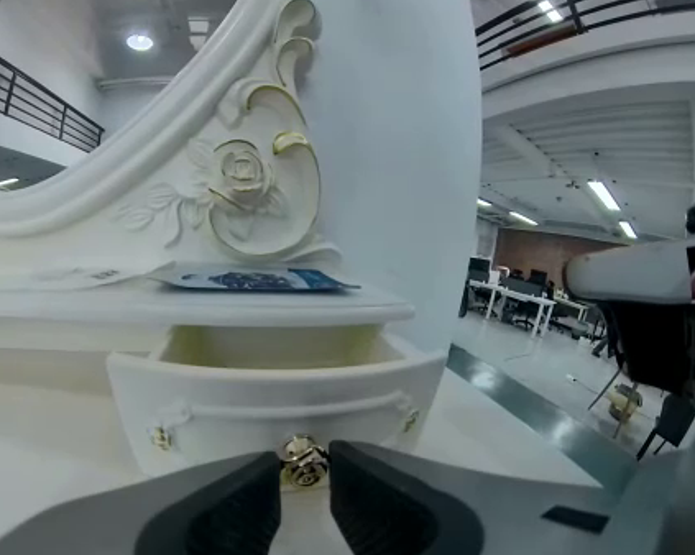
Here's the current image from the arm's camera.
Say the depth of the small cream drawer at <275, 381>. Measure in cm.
9.2
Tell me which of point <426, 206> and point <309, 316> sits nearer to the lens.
point <309, 316>
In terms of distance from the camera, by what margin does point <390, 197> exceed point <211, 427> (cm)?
27.7
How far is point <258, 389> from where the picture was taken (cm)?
9.0
